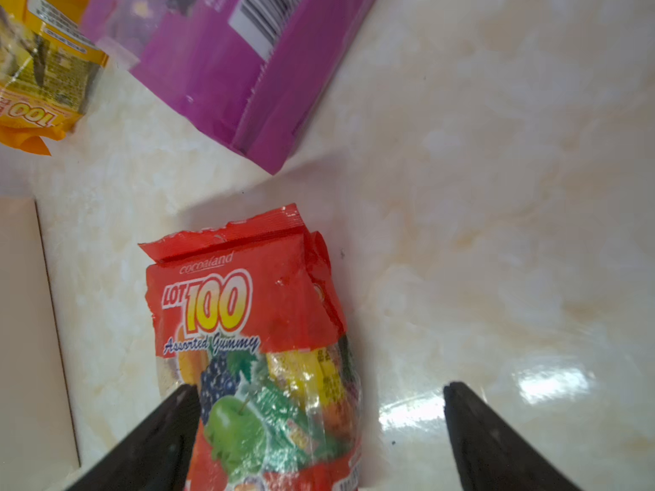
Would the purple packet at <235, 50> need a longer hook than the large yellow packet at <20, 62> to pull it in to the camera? No
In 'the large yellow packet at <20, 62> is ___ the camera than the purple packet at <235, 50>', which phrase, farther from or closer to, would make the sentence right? Farther from
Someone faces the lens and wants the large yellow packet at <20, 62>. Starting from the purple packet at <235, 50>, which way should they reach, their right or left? Right
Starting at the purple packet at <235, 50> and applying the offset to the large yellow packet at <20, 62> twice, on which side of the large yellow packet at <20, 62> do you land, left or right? Left
